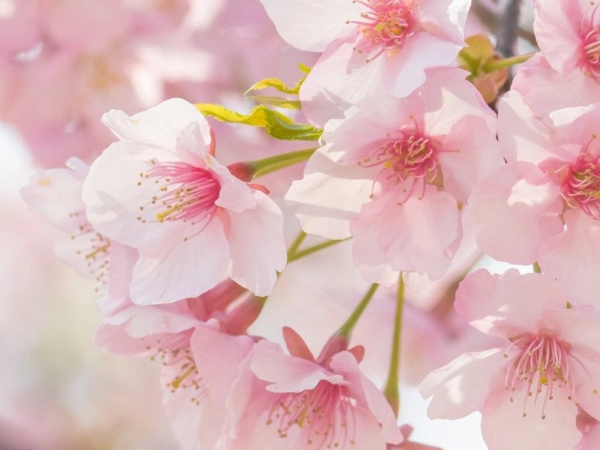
Camera distance of the green stem seen at (396, 349)? Use cm. Round it.
23 cm
What's the camera's distance to the open blossom facing camera seen at (543, 376)? Use cm. Round it.
21 cm
Guess how far the red-pink flower center seen at (316, 416) is from the lens. Use cm. Round it.
22 cm
